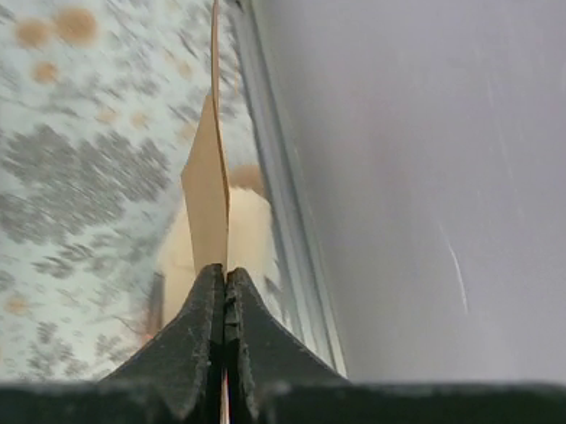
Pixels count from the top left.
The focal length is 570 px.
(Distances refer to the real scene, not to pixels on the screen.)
### Measure the straight-line distance from the spot at pixel (272, 372) to the spot at pixel (136, 62).
About 491 mm.

### If I'm looking through this camera, how far away is the spot at pixel (159, 39)?
Estimated at 537 mm.

### Pick the farther one: the spot at pixel (272, 372) or the spot at pixel (394, 375).
The farther one is the spot at pixel (394, 375).

### dist the spot at pixel (351, 203) to the spot at pixel (394, 375)?
Looks like 154 mm.

### Depth reading at the spot at pixel (136, 62)?
About 524 mm.

